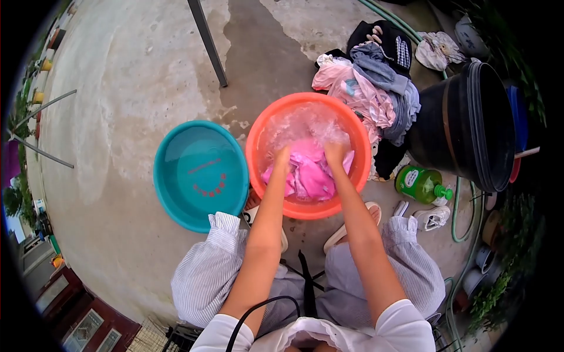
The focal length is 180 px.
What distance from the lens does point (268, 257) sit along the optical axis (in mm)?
301

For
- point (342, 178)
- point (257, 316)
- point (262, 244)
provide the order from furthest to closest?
point (342, 178)
point (262, 244)
point (257, 316)

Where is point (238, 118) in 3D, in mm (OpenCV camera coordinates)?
(-142, -200, 618)

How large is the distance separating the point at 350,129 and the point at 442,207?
604 millimetres

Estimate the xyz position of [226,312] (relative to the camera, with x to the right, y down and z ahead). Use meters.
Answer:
(-0.078, 0.208, 0.205)

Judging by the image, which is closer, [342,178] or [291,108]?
[342,178]

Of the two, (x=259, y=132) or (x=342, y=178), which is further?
(x=259, y=132)

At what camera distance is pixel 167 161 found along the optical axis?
56.9cm

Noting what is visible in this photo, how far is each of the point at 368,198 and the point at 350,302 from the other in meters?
0.431

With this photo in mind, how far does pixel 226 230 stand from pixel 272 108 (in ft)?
1.136

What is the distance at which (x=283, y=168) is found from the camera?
0.466 meters

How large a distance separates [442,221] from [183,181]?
105.6cm

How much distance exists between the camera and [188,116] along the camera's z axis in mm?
628

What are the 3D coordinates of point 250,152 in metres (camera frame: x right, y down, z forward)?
(-0.080, -0.060, 0.506)

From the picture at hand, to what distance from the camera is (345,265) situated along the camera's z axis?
37.7cm

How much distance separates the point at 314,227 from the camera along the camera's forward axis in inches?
25.30

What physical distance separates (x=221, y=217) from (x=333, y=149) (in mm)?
333

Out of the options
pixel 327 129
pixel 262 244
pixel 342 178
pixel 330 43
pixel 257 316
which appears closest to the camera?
pixel 257 316

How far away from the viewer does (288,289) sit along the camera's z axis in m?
0.427

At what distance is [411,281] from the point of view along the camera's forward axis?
0.221m

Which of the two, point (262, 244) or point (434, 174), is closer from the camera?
point (262, 244)

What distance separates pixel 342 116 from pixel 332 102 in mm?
54

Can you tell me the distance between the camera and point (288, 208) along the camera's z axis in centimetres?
53.7
